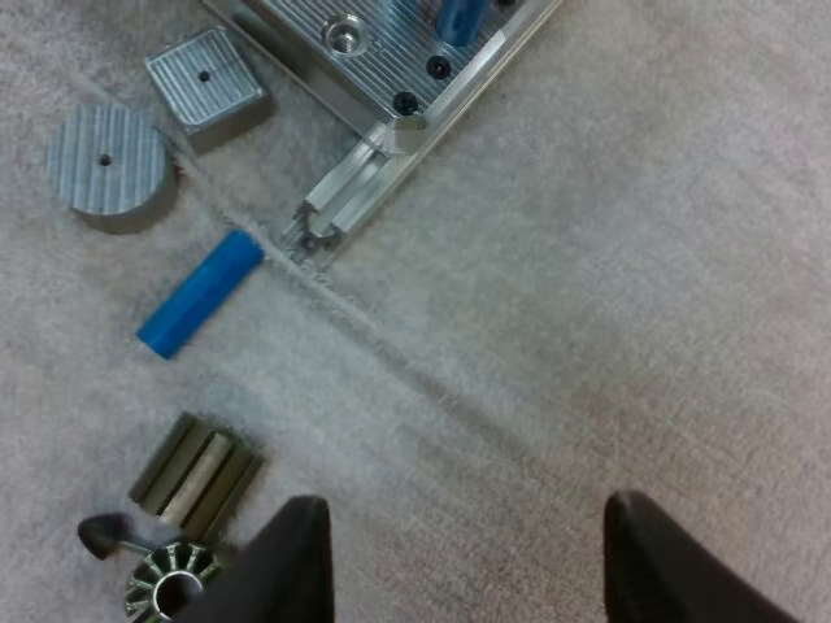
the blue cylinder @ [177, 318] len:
6.4 cm
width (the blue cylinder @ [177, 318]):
1.8 cm
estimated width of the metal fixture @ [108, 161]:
4.8 cm
